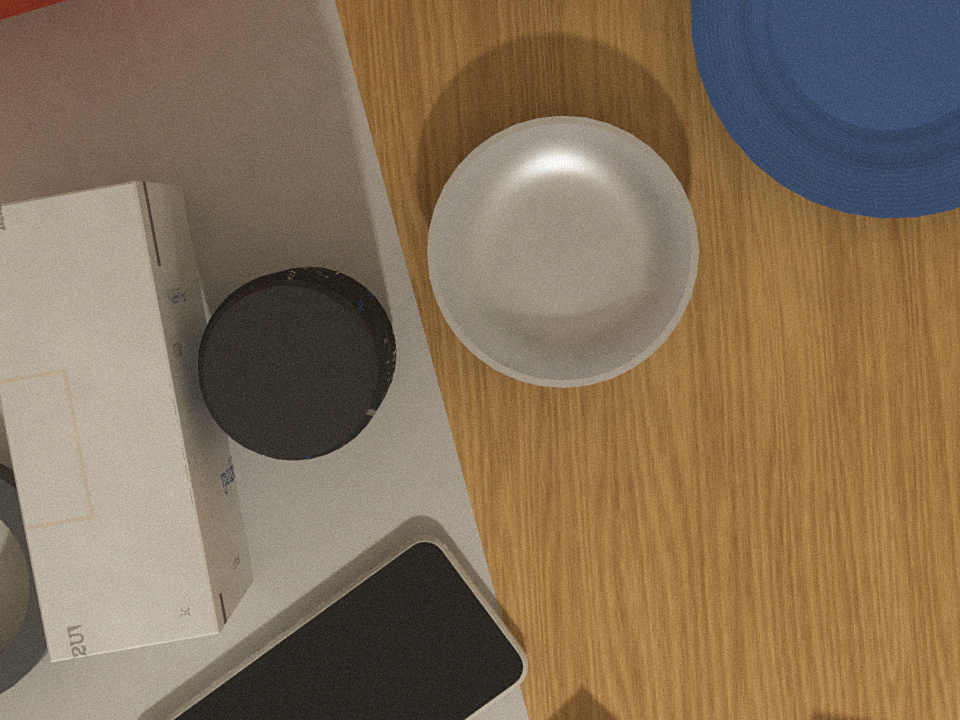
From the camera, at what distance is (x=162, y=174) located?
2.602ft

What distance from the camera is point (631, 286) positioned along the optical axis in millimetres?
791

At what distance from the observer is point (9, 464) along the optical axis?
0.802 meters

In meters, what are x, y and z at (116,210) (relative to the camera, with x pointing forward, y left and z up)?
(0.689, 0.130, 0.053)

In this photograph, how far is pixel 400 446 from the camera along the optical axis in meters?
0.801

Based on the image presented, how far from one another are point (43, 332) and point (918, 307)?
35.4 cm

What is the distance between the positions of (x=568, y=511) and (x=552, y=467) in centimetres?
2.0

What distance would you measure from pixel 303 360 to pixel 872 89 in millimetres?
264

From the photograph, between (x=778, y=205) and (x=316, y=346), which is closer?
(x=316, y=346)

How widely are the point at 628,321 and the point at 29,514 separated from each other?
25.2 centimetres

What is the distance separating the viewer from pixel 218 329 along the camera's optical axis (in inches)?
27.64

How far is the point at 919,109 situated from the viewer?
0.786 metres

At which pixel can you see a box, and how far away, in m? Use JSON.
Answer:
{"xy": [115, 422], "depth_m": 0.694}

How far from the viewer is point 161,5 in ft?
2.586

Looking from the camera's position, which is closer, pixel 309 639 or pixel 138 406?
pixel 138 406

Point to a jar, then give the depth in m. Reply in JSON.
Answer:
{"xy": [297, 362], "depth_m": 0.703}

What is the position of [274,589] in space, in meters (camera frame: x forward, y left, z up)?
(0.806, 0.086, -0.096)

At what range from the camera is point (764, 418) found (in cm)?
80.0

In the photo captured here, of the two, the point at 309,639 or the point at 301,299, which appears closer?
the point at 301,299
